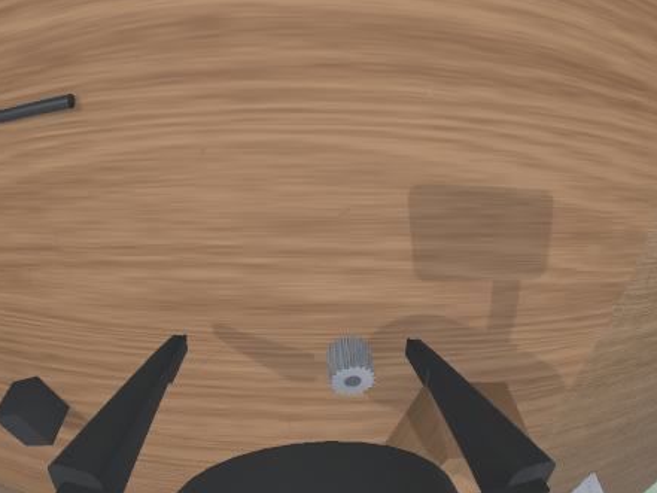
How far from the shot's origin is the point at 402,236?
0.559 feet

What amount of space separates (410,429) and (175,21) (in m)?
0.251

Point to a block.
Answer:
[32,411]

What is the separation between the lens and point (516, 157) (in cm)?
15.5

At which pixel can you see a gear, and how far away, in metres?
(349, 364), 0.182 metres

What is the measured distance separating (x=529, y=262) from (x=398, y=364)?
91 millimetres

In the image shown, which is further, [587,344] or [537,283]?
[587,344]

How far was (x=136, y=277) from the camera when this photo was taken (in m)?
0.170

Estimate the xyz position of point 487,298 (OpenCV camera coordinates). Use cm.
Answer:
(8.5, 2.8, 19.5)

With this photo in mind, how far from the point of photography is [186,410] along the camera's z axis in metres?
0.225

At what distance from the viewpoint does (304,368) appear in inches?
8.24

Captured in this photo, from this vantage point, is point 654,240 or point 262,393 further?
point 654,240

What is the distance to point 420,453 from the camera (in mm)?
207

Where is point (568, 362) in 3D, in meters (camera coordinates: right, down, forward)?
(0.173, 0.083, 0.237)

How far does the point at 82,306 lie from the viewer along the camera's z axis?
0.177 meters

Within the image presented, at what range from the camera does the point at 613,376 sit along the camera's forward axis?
1.377 meters

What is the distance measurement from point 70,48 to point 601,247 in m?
0.276

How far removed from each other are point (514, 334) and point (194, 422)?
0.690 feet
